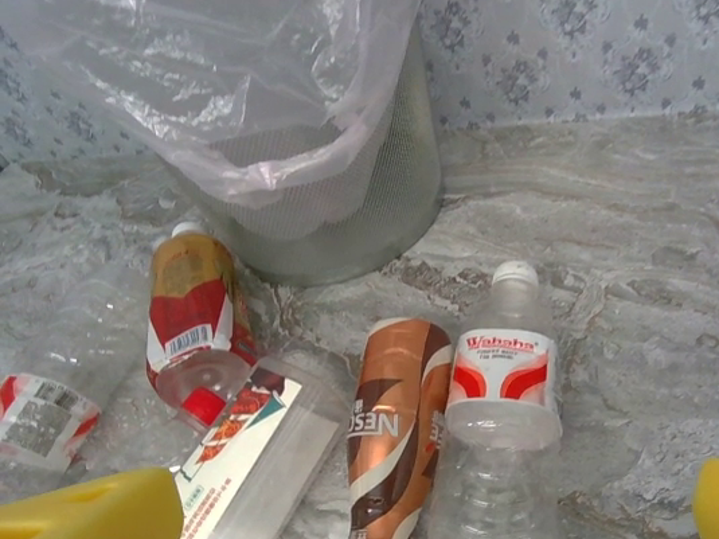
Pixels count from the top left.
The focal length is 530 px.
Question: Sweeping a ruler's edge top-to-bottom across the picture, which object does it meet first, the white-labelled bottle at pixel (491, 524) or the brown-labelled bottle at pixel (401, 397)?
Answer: the brown-labelled bottle

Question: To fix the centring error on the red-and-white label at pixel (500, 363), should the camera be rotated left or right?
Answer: right

